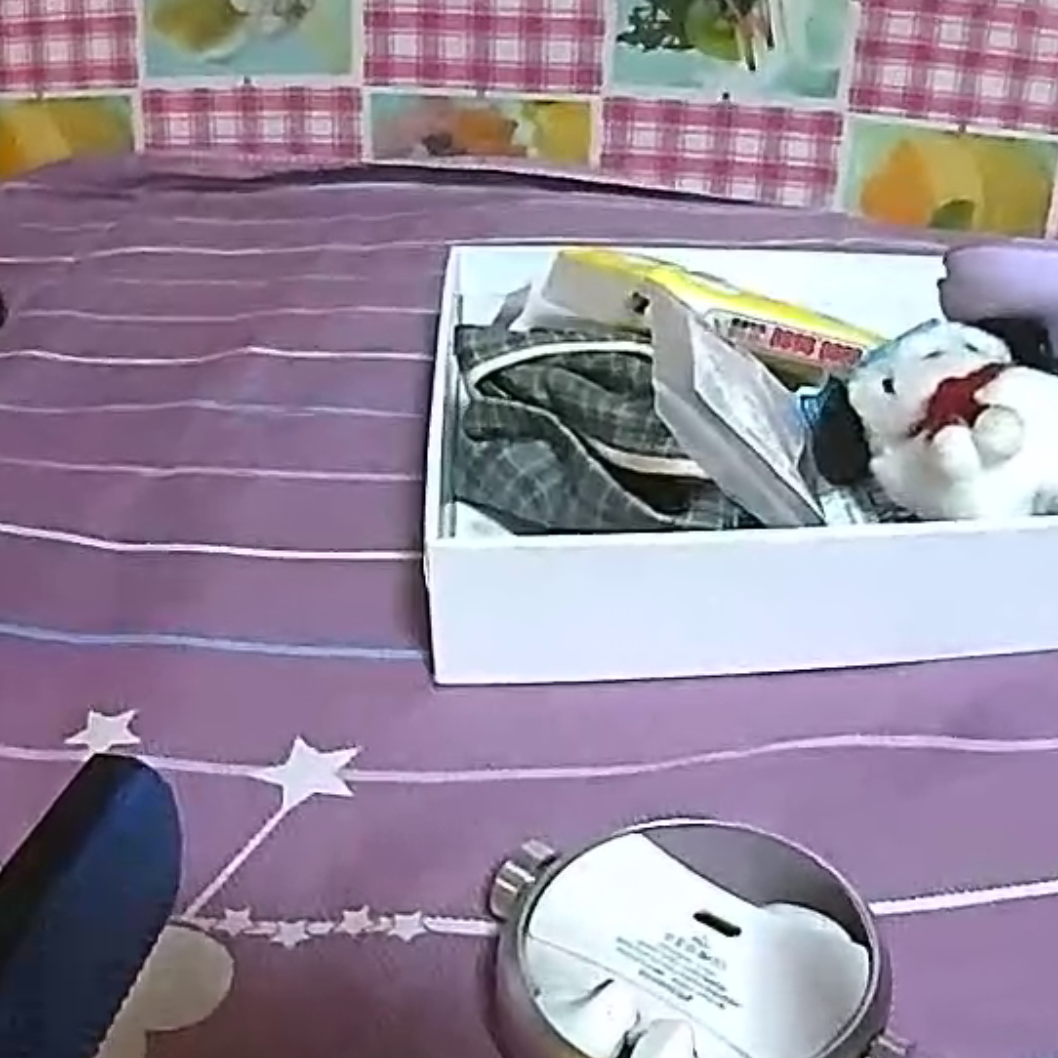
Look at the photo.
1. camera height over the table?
around 17 cm
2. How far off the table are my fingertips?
around 8 cm
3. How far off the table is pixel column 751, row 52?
around 8 cm
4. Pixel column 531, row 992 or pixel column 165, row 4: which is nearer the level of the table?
pixel column 531, row 992
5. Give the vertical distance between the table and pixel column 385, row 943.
around 0 cm
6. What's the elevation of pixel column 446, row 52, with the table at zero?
around 7 cm
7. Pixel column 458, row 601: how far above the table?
around 2 cm
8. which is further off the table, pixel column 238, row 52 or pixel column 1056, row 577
pixel column 238, row 52
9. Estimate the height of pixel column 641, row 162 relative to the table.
around 2 cm
